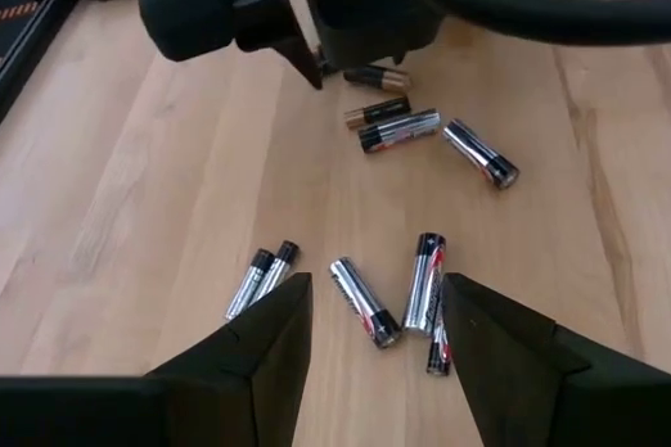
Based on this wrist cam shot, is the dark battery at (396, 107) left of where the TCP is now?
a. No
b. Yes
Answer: a.
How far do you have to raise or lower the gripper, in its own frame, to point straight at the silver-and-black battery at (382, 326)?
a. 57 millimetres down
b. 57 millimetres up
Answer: a.
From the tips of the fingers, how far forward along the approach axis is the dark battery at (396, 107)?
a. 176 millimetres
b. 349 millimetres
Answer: a.
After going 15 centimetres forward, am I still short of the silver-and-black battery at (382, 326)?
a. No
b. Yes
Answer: a.
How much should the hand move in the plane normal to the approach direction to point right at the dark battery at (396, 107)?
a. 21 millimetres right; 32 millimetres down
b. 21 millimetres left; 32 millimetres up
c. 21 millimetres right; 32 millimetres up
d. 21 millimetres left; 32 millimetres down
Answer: c.
